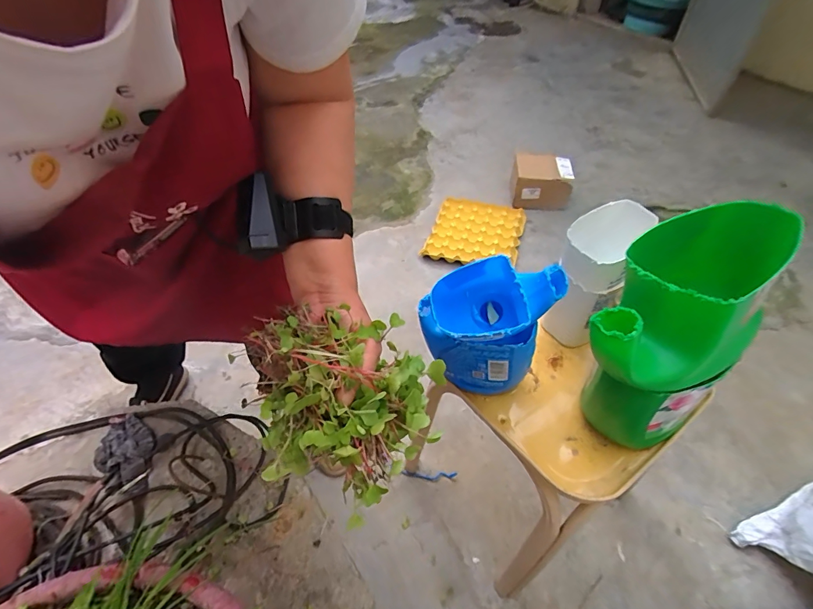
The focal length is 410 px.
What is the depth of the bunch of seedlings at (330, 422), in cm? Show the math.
Edge pixels: (345, 308), (345, 493)
Actual size ≈ 14.7 cm
Size in the image = 493 - 308 = 185 px
Distance from the camera = focal length × actual size / size in the image = 410 × 14.7 / 185 = 32.6 cm
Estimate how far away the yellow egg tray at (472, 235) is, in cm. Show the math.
Edge pixels: (432, 227), (520, 242)
Actual size ≈ 29.5 cm
Size in the image = √((520 - 432)² + (242 - 227)²) = 89 px
Distance from the camera = focal length × actual size / size in the image = 410 × 29.5 / 89 = 135.9 cm
